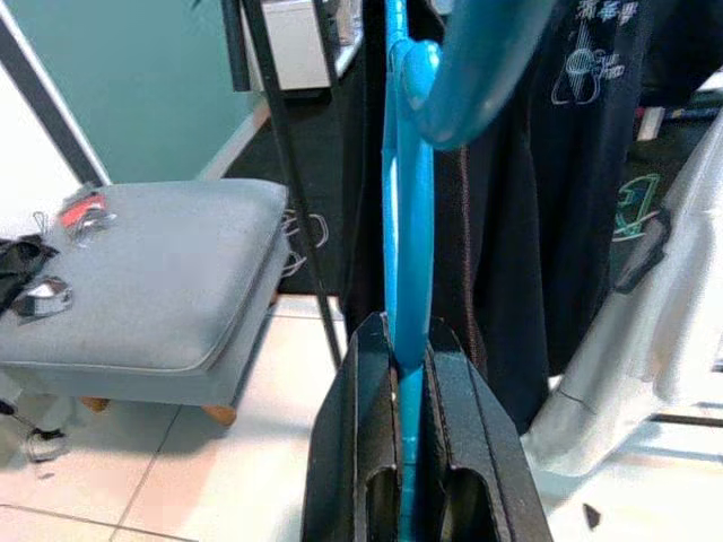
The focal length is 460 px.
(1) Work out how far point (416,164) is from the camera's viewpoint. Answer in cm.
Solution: roughly 7 cm
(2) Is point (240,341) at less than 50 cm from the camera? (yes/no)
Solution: no
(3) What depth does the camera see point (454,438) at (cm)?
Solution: roughly 7 cm
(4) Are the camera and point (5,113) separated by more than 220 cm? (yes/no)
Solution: no
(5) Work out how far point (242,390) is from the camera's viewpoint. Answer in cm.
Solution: roughly 107 cm
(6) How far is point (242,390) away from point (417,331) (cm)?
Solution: roughly 108 cm
